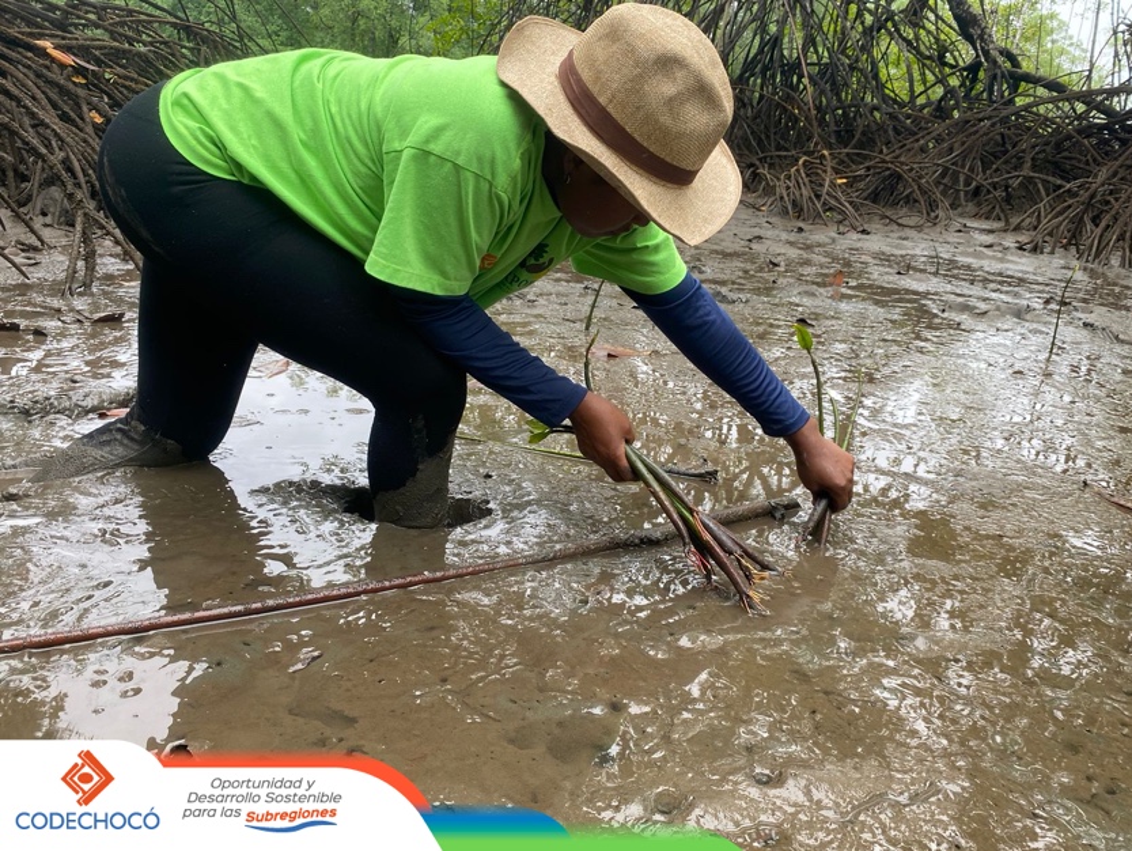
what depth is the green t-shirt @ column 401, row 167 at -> About 177.2 cm.
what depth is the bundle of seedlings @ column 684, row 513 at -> About 199.9 cm.
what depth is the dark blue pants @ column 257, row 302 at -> About 195.0 cm.
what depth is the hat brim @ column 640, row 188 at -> About 175.0 cm.
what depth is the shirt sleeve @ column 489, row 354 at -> About 190.8 cm.
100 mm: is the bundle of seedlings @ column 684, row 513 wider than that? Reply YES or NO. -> NO.
